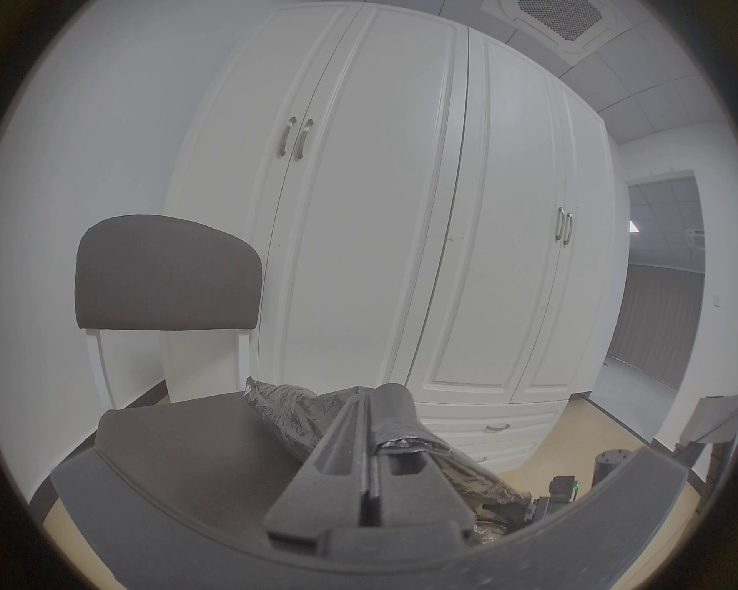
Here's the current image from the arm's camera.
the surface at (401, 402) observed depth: 7.7 cm
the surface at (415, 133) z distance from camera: 39.1 cm
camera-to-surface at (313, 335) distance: 46.9 cm
